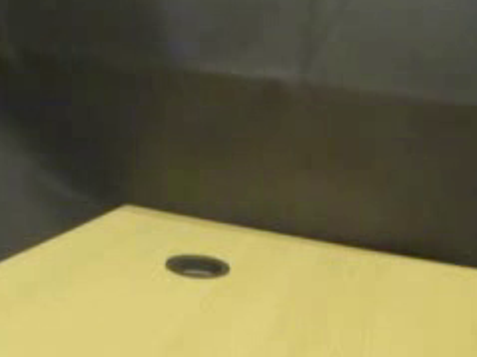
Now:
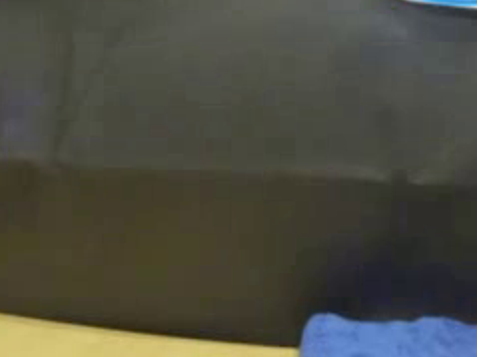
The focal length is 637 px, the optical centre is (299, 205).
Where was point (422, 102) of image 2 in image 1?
out of view
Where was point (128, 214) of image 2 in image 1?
[369, 138]
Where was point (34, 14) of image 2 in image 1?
out of view
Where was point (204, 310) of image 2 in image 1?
[427, 232]
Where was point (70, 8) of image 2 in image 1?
out of view
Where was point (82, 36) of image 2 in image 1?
out of view
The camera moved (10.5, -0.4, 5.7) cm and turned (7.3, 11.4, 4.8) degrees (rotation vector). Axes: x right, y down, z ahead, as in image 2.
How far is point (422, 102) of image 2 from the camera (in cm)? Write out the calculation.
Match in image 1: out of view, so can't triangulate
Depth ≈ 61.7 cm
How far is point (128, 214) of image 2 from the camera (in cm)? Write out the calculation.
Match in image 1: (369, 138)
Lens distortion: too large to triangulate
Depth ≈ 61.4 cm
